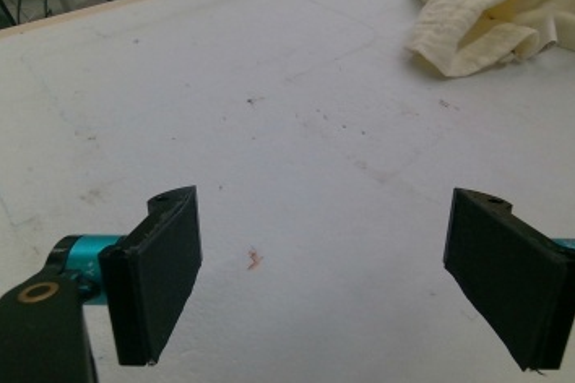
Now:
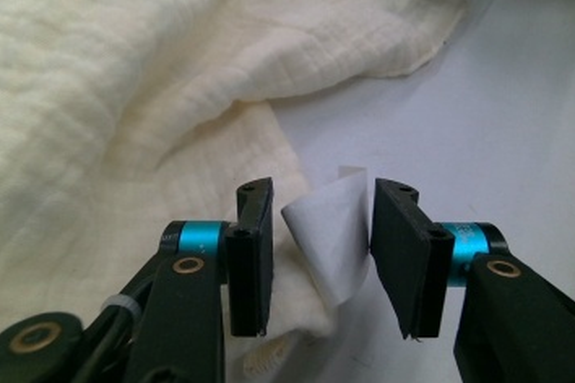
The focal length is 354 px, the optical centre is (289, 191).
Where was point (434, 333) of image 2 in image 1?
on the gripper
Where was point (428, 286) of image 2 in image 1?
on the gripper
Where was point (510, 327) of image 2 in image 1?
on the gripper
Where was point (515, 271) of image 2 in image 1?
on the gripper
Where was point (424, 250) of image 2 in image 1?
on the gripper
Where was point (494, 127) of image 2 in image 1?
out of view
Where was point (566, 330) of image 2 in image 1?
on the gripper
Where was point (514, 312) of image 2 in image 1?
on the gripper
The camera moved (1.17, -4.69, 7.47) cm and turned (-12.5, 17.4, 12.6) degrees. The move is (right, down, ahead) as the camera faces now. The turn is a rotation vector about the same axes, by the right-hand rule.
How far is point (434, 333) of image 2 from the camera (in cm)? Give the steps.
Match in image 1: it moves with the camera, so can't triangulate
Estimated depth ≈ 7.3 cm
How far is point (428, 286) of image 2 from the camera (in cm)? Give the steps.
Match in image 1: it moves with the camera, so can't triangulate
Estimated depth ≈ 7.0 cm
